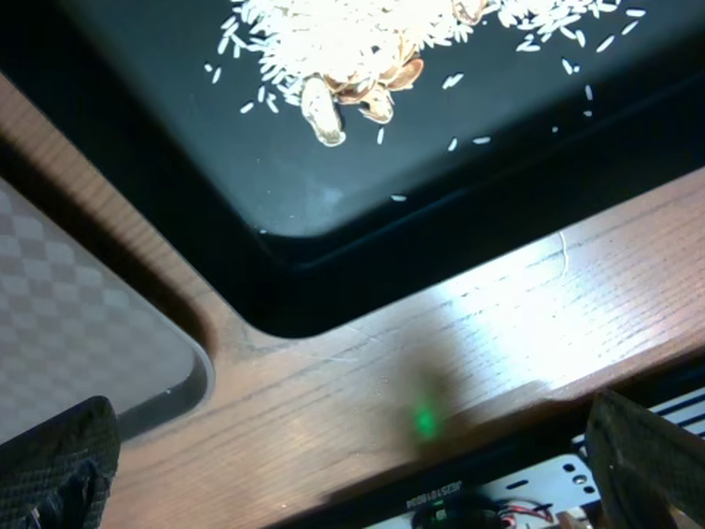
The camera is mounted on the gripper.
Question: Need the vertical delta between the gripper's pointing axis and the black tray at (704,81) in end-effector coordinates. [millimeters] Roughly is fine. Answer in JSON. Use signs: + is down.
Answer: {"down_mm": -59}

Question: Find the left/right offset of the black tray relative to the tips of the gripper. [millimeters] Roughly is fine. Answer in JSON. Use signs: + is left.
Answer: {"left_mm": -138}

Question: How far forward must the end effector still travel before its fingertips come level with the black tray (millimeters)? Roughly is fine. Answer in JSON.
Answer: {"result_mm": 122}

